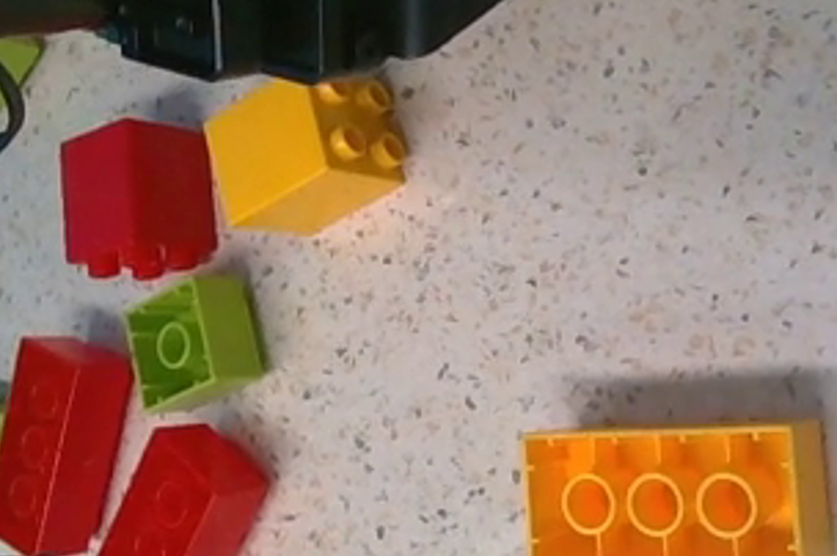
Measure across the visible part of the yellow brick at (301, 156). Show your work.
Actual size ≈ 5.2 cm
Endpoints: (210, 156), (403, 156)
Size in pixels = 403 - 210 = 193 px
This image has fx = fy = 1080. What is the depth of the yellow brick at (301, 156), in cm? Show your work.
Depth = focal length · actual size / size in pixels = 1080 · 5.2 / 193 = 29.1 cm
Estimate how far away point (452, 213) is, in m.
0.288
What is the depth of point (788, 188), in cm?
24.1
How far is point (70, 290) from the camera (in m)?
0.368
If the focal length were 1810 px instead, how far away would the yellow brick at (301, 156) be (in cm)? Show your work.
Depth = focal length · actual size / size in pixels = 1810 · 5.2 / 193 = 48.8 cm
